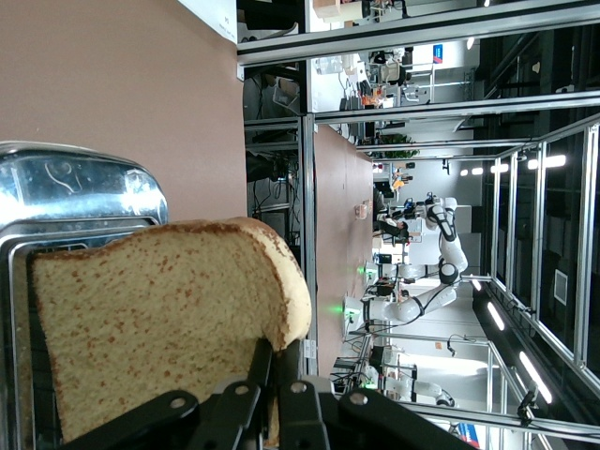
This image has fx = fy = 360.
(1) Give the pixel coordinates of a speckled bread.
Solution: 160,320
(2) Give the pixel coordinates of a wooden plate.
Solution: I don't see any wooden plate in this image.
